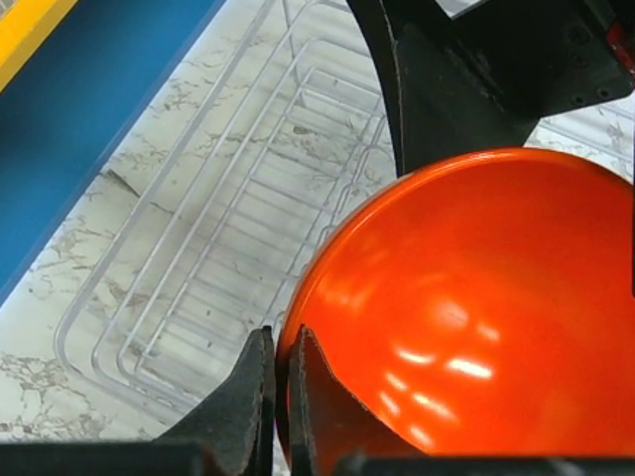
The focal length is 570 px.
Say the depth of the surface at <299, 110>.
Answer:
About 47.4 cm.
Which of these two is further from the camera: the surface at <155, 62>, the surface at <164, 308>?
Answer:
The surface at <155, 62>.
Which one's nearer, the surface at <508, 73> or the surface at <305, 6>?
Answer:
The surface at <508, 73>.
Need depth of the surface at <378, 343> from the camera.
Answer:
About 16.7 cm.
